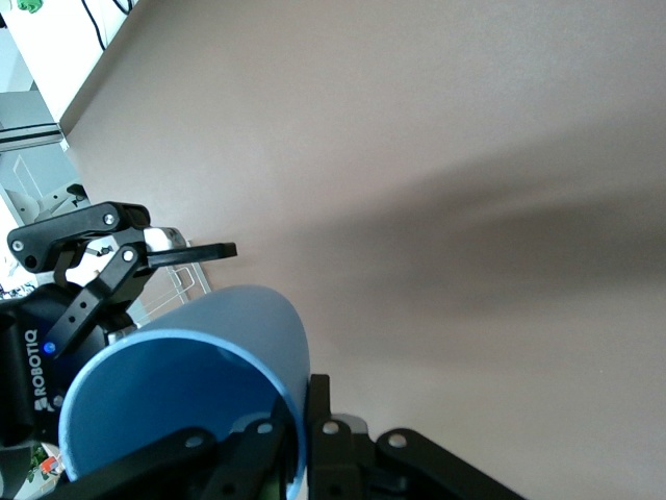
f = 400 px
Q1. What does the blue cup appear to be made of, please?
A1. The blue cup appears to be made of plastic.

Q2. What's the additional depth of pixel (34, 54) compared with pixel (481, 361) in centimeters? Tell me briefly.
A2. 44.7 centimetres more distance.

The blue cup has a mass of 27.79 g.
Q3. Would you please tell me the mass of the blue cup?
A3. 27.79 g

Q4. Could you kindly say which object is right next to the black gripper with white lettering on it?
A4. A light-blue cup

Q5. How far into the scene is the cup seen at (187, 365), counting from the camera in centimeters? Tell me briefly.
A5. About 20.3 centimetres.

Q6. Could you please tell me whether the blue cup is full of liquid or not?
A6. Not full of liquid

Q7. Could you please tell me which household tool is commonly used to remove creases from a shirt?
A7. An iron

